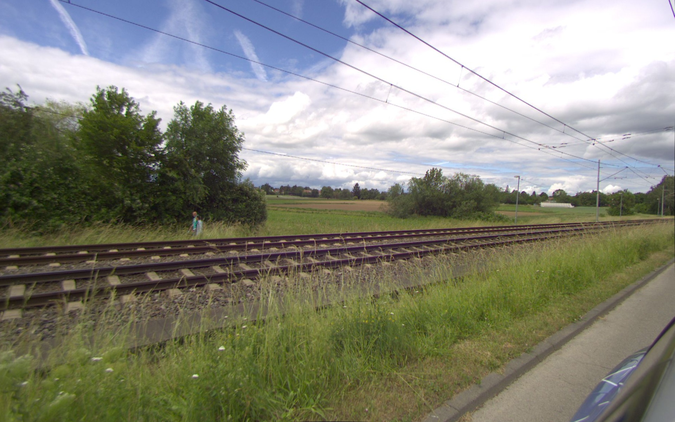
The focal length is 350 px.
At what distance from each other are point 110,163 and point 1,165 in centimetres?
430

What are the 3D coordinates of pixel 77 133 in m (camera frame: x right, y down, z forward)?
(-13.55, -3.78, 18.54)

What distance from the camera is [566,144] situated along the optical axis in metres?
24.5

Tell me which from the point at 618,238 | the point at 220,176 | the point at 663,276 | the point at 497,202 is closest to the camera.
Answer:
the point at 663,276

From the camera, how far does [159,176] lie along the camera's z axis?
1850 centimetres

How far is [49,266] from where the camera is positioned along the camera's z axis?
692 cm

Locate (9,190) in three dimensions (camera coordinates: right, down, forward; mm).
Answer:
(-13350, -646, 14416)

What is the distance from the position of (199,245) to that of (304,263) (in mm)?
3988

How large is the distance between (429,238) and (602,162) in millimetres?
48837

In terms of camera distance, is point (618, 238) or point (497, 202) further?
point (497, 202)

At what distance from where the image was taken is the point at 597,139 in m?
23.2

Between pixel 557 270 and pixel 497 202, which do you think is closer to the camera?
pixel 557 270

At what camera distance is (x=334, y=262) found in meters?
8.19

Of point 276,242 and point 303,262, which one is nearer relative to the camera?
point 303,262

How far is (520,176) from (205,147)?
32.6 meters

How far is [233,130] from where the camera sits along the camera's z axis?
69.0 ft

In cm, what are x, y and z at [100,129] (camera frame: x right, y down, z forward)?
(-1128, -361, 1693)

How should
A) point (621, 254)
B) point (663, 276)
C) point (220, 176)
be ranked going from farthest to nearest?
point (220, 176)
point (621, 254)
point (663, 276)

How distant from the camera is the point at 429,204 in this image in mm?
68375

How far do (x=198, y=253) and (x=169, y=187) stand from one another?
34.1ft

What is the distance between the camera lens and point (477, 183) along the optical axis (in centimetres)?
6527

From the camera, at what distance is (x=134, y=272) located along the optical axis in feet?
22.5

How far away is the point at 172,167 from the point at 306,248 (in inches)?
458
